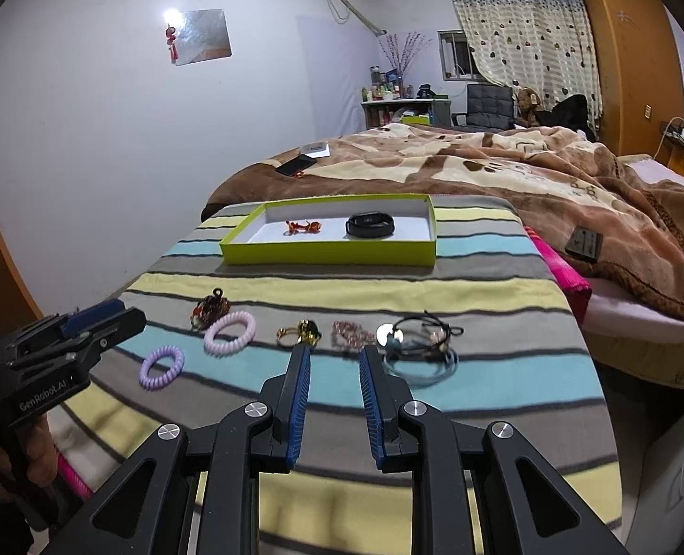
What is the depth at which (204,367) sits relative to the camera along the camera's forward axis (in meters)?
0.231

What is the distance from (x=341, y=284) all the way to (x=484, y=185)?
0.644 metres

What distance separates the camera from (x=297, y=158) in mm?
1053

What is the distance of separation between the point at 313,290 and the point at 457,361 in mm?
165

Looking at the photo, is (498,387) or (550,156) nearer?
(498,387)

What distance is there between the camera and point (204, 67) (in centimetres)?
123.7

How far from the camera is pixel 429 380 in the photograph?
197mm

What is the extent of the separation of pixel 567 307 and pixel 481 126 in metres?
2.439

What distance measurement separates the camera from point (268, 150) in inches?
71.67

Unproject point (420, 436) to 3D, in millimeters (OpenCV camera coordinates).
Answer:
(21, 42, 67)

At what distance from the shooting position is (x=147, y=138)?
1166 mm

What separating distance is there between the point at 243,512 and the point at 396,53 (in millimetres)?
3249

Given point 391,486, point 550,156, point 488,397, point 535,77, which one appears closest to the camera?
point 391,486

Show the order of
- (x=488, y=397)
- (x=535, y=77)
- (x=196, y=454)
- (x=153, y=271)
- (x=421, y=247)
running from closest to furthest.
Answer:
1. (x=196, y=454)
2. (x=488, y=397)
3. (x=421, y=247)
4. (x=153, y=271)
5. (x=535, y=77)

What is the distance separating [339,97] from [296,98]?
0.515m

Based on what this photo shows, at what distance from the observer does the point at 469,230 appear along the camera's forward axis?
0.374 m

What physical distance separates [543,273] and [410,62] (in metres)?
2.939

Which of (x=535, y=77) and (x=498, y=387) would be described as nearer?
(x=498, y=387)

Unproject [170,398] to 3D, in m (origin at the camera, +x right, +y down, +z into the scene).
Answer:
(-0.147, 0.104, 0.200)

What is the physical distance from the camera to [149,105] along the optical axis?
3.592 feet

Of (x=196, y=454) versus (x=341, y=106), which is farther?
(x=341, y=106)

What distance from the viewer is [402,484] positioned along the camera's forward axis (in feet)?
0.433

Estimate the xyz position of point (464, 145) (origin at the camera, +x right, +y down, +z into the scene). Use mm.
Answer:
(513, -553, 1040)
